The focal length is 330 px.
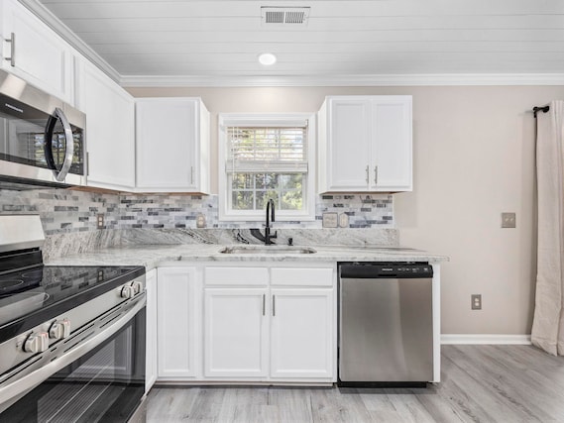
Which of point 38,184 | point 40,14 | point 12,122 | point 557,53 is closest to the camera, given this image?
point 12,122

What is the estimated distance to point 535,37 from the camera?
2.37m

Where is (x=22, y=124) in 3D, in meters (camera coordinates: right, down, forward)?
(-1.09, -0.37, 1.33)

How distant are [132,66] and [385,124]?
83.2 inches

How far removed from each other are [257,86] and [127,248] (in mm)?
1791

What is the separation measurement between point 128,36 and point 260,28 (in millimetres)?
913

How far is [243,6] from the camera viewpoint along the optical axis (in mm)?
1945

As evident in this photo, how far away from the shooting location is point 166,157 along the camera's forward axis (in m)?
2.55

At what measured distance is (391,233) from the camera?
2.91 meters

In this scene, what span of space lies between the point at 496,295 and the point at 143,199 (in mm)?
3252

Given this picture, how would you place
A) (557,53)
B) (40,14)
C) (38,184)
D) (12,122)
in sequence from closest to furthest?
(12,122)
(38,184)
(40,14)
(557,53)

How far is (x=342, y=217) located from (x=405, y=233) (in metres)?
0.59

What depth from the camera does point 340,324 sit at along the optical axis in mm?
2163

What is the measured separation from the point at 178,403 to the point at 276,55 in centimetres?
253

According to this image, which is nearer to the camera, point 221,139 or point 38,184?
point 38,184

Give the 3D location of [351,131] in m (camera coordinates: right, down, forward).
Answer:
(0.54, -0.62, 2.57)

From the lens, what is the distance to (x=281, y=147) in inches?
118

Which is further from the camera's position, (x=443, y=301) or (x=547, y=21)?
(x=443, y=301)

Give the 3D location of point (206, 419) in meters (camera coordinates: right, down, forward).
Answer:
(-0.43, 1.19, 1.87)

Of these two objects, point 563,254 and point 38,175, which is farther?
point 563,254

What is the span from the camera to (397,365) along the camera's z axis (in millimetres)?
2172

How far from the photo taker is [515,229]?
3.00 metres

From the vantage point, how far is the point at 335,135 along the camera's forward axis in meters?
2.57
